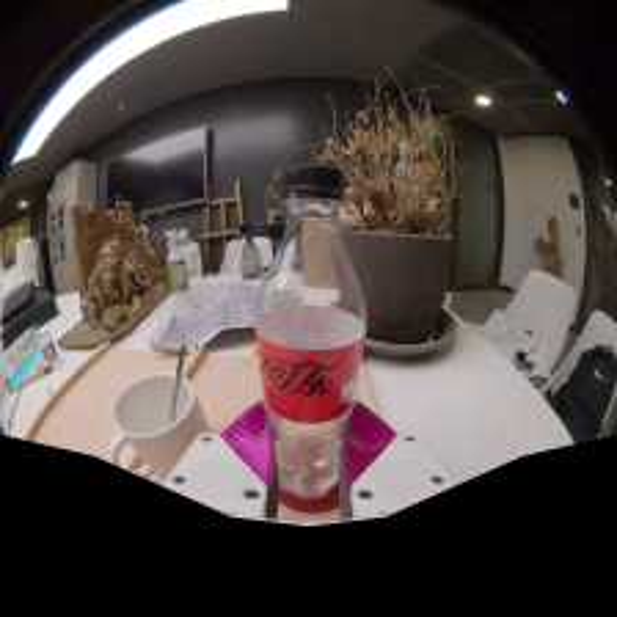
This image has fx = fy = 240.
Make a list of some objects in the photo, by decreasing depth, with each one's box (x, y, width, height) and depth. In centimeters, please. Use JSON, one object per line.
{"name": "wooden easel", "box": [201, 179, 44, 94], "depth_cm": 213.3}
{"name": "flat screen television", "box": [105, 127, 104, 85], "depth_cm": 189.0}
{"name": "white chair", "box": [220, 237, 53, 38], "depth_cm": 170.1}
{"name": "crumpled white paper", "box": [149, 275, 113, 78], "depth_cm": 60.0}
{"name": "bronze sculpture", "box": [61, 198, 107, 152], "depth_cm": 55.0}
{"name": "brown plant saucer", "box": [364, 308, 93, 53], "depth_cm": 39.7}
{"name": "white mug", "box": [110, 375, 99, 104], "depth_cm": 18.1}

